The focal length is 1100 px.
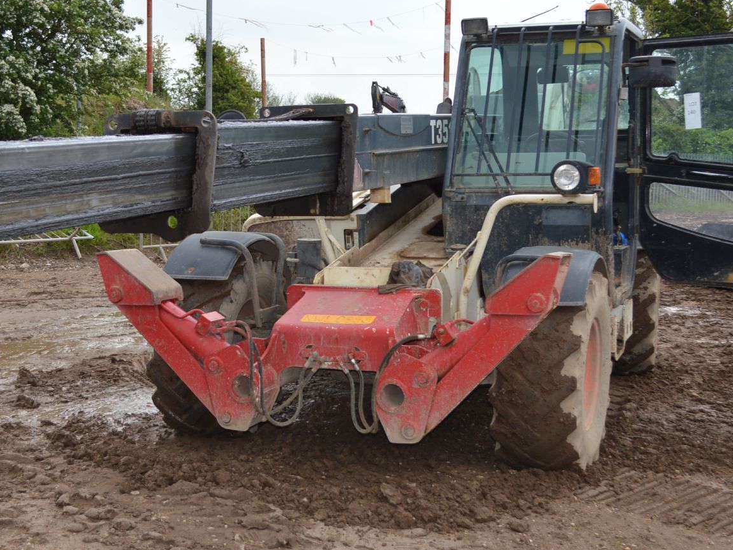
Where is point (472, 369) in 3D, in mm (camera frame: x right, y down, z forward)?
(513, 461, 5372)

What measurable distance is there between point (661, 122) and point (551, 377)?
272 centimetres

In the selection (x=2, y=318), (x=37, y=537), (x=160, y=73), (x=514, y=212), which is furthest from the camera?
(x=160, y=73)

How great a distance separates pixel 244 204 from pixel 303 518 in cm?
159

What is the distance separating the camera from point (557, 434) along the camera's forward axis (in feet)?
18.9

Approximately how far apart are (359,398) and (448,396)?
0.69 meters

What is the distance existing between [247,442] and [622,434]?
2445mm

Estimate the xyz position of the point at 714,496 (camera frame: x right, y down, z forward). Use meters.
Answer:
(1.87, 1.19, 6.01)

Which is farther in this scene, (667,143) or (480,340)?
(667,143)

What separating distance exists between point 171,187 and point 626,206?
14.0ft

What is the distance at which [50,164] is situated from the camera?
11.2ft

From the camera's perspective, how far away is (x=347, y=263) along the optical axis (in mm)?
6624

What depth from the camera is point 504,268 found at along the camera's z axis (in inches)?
231

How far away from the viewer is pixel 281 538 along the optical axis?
5.00 metres

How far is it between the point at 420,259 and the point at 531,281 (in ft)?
5.02

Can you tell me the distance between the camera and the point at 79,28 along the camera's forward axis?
16754 mm

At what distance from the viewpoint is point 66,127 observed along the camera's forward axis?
17.8 meters

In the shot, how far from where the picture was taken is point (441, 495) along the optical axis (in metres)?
5.61

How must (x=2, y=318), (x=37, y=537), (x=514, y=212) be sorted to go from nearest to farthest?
(x=37, y=537)
(x=514, y=212)
(x=2, y=318)

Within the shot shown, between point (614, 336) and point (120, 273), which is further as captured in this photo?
point (614, 336)

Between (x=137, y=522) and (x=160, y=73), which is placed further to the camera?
(x=160, y=73)

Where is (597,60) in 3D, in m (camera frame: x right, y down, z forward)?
(1.41, -1.31, 6.84)

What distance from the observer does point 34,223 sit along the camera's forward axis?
11.1 feet
